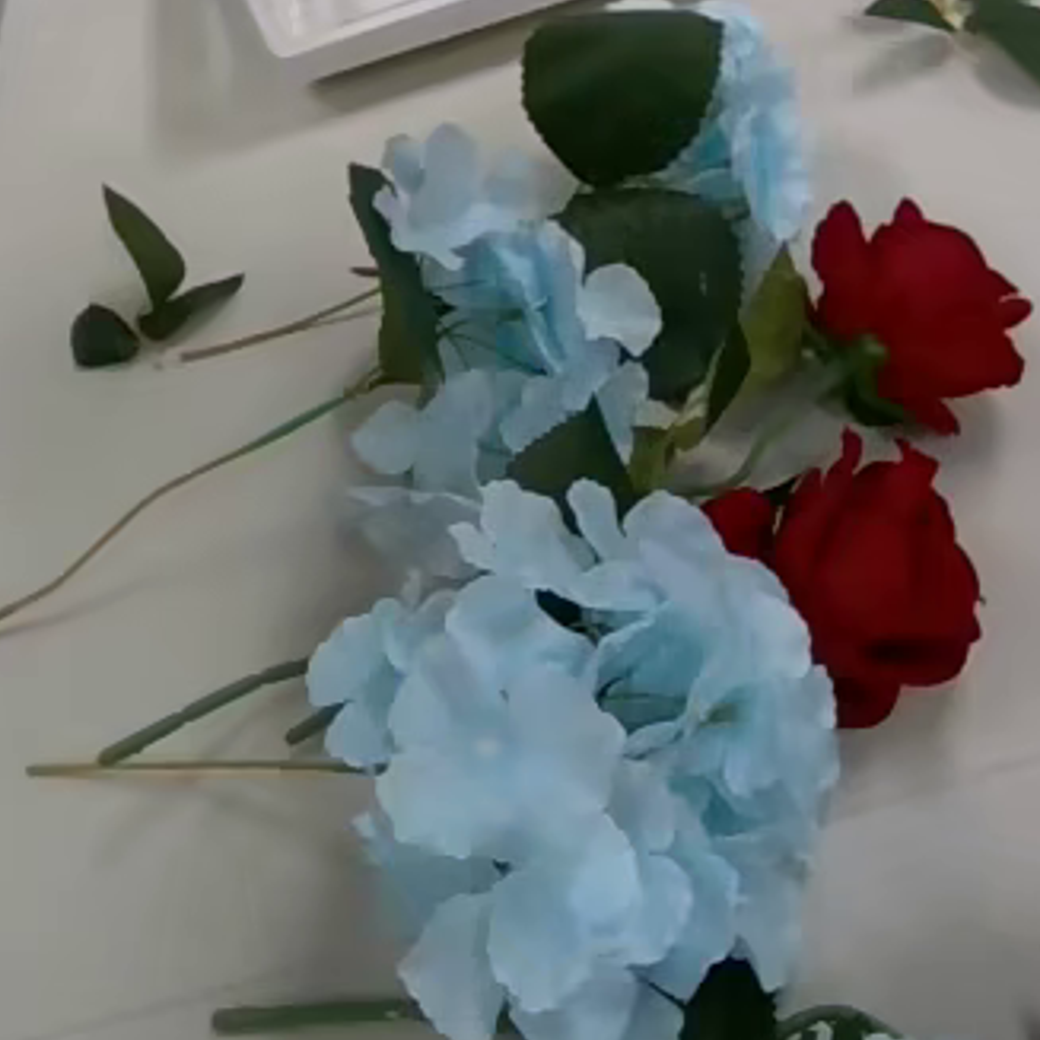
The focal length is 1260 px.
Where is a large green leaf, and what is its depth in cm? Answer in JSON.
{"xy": [624, 93], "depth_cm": 48.3}
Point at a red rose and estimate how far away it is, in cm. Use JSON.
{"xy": [939, 313], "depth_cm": 43.7}
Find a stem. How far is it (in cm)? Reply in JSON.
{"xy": [84, 561], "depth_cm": 53.6}
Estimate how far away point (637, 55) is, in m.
0.48
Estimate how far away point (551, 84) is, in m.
0.49
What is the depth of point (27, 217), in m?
0.73
